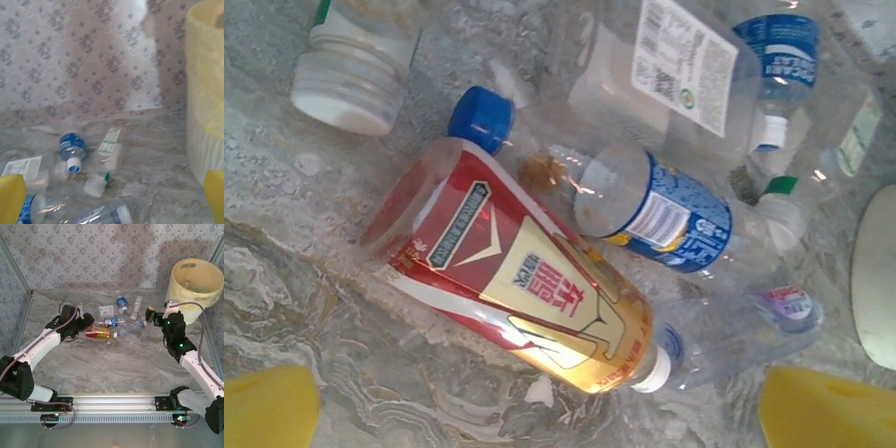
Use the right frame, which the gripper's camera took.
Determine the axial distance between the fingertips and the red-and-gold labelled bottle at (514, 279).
Roughly 3.4 inches.
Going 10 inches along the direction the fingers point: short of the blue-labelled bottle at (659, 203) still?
no
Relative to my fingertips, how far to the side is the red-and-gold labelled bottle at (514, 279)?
From here, 0.4 inches left.
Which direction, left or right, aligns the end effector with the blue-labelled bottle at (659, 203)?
For the blue-labelled bottle at (659, 203), it's right.
